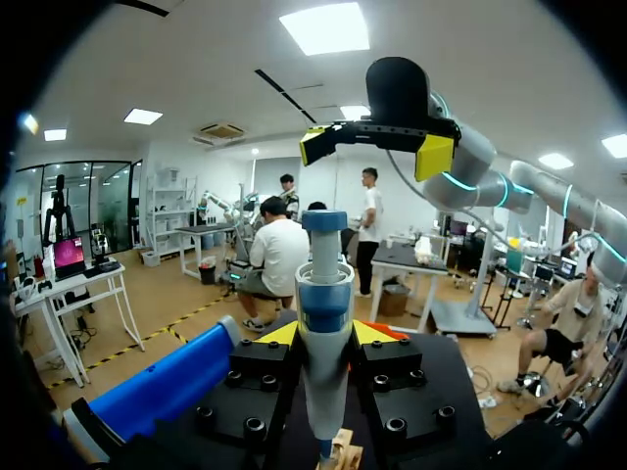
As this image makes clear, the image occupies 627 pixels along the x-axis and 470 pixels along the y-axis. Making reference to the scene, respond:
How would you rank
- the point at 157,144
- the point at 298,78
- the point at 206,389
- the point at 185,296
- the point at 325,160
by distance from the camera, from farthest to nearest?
the point at 325,160, the point at 157,144, the point at 185,296, the point at 298,78, the point at 206,389

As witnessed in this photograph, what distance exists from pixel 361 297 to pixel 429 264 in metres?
1.346

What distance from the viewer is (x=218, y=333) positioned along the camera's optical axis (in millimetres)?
239

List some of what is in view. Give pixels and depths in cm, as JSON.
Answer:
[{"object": "pipette", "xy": [324, 294], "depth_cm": 7.4}]

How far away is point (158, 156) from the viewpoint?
124.22 inches

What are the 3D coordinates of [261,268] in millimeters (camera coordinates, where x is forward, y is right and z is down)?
(1559, -481, 189)

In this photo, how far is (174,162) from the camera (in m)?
3.623

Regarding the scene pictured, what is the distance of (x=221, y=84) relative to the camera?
1696 mm

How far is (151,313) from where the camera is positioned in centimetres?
163.4

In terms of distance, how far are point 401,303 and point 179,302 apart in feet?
8.711

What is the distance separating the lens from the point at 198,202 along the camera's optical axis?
4.537 meters

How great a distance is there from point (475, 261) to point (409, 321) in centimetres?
254.1

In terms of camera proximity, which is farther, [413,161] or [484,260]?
[413,161]

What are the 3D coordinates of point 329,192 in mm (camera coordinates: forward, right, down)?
(5424, 172, -1388)

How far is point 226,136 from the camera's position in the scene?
143.27 inches

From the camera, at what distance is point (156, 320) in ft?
5.095

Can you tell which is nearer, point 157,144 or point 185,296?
point 185,296

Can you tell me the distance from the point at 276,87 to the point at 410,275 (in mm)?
3762
